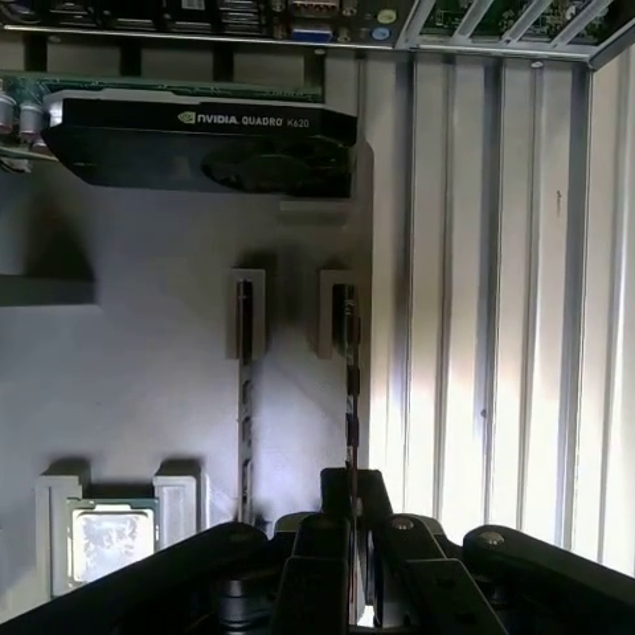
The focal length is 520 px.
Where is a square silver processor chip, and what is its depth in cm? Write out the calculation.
Position in the image: (113, 535)
Endpoints: (69, 543), (156, 543)
Span in pixels = 156 - 69 = 87 px
Physical span ≈ 3.6 cm
Depth = focal length × physical span / span in pixels = 520 × 3.6 / 87 = 21.5 cm
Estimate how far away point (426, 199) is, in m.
0.227
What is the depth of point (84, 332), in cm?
21.7
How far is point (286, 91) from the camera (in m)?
0.148
